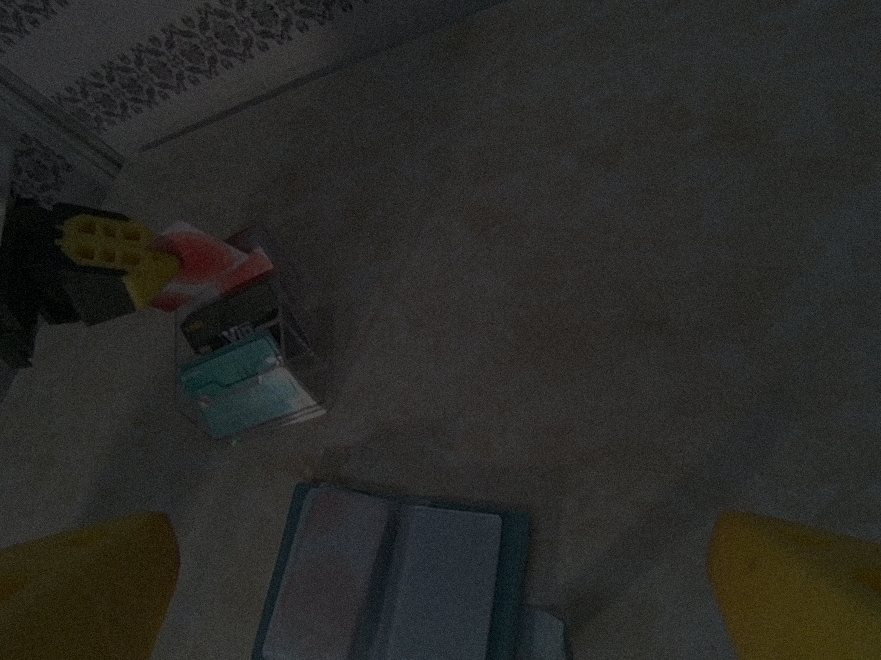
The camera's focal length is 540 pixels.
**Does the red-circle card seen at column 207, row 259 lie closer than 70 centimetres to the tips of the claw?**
Yes

